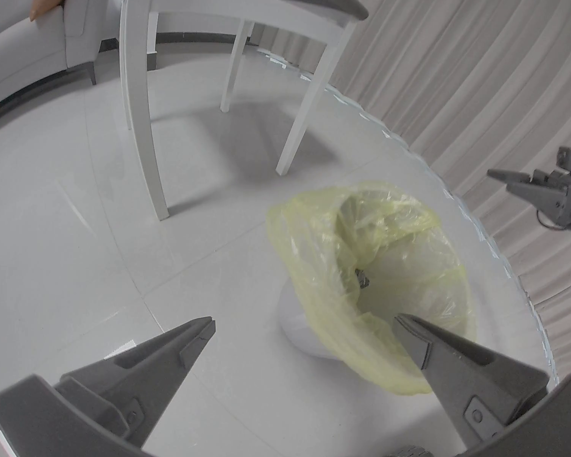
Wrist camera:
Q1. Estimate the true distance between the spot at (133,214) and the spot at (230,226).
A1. 0.215 metres.

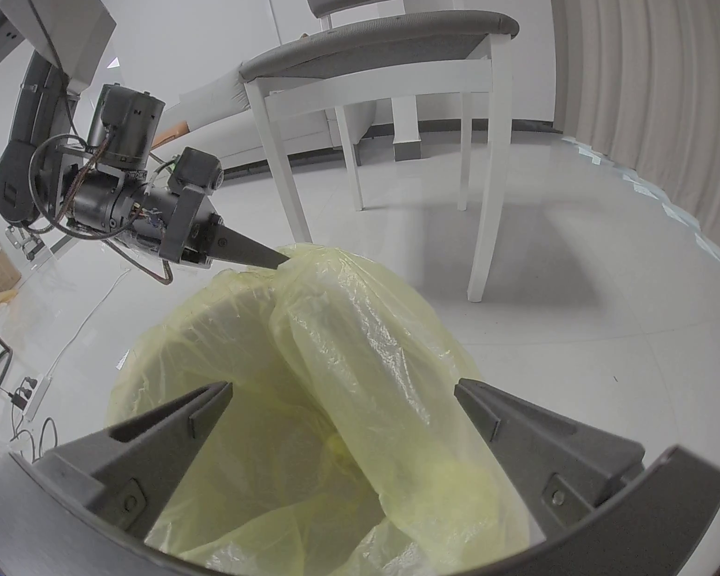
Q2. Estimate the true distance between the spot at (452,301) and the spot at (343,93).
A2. 0.397 metres.

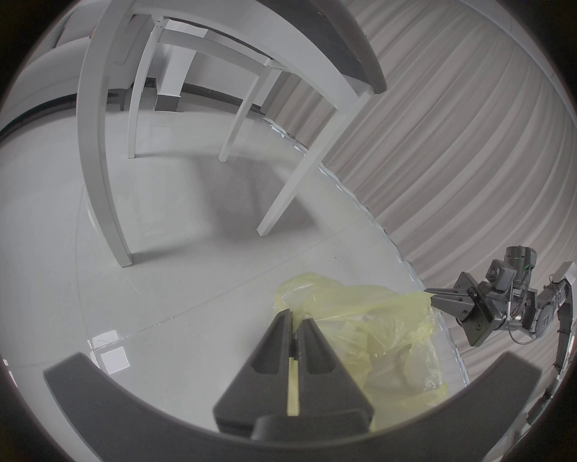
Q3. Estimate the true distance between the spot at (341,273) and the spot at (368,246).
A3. 0.405 metres.

